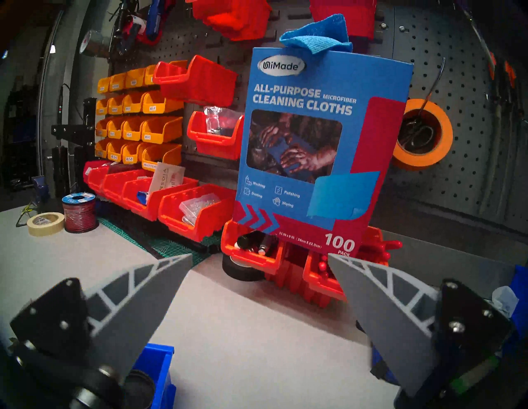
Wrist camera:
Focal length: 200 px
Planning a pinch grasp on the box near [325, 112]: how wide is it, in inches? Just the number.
6.9
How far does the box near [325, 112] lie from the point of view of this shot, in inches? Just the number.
8.3
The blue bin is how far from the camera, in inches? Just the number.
7.1
